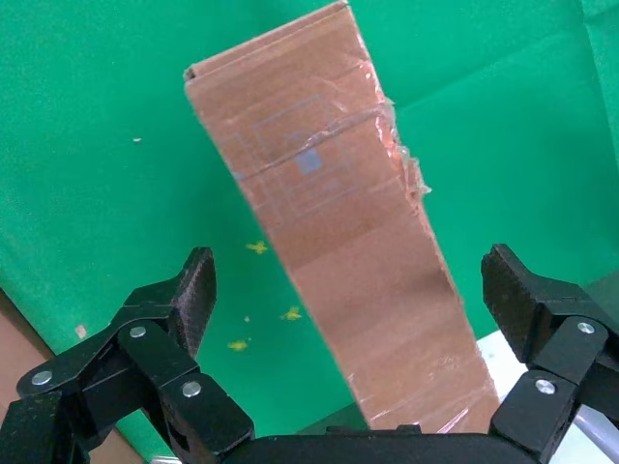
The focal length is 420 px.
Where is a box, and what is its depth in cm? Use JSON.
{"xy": [294, 106], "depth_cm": 12.4}
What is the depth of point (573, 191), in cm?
43.9
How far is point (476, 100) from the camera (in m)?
0.39
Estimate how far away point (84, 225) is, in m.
0.36
